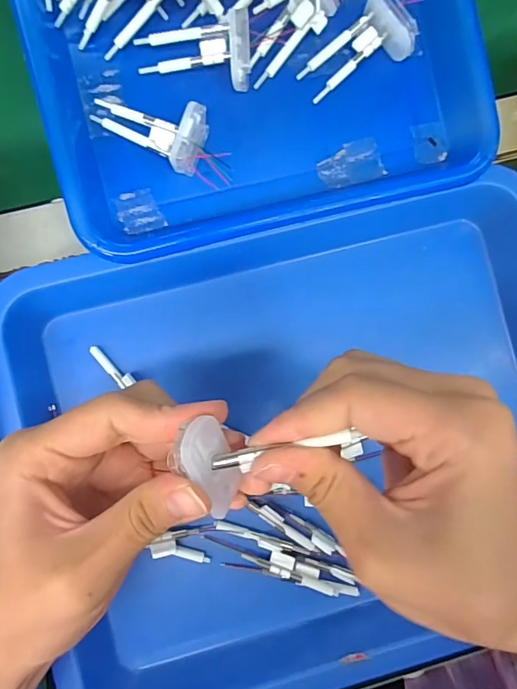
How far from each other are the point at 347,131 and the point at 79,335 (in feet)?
0.681

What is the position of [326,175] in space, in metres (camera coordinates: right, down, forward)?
(0.042, -0.104, 0.278)

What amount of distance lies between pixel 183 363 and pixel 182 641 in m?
0.169

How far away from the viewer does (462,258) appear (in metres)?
0.290

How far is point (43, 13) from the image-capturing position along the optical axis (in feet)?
0.808

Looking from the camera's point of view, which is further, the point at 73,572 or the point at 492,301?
the point at 492,301

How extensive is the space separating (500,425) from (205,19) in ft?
0.899

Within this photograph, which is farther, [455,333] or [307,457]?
[455,333]

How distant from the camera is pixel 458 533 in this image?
12.8 cm

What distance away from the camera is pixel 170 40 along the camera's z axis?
25.7cm

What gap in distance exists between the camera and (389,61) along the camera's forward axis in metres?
0.278

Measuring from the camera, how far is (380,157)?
0.280 meters

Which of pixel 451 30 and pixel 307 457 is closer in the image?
pixel 307 457

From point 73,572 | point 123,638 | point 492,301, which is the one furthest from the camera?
point 492,301

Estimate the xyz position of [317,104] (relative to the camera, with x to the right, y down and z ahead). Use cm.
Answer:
(3.5, -14.6, 27.4)

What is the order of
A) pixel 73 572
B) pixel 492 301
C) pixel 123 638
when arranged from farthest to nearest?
pixel 492 301, pixel 123 638, pixel 73 572

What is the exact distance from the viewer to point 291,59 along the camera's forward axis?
271mm

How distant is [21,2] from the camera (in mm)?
234

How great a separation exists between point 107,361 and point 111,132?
0.135 metres

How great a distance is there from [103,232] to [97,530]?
0.174 meters

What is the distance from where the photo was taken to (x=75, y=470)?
0.519 feet

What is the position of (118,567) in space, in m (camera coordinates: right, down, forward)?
(-0.046, 0.073, 0.143)
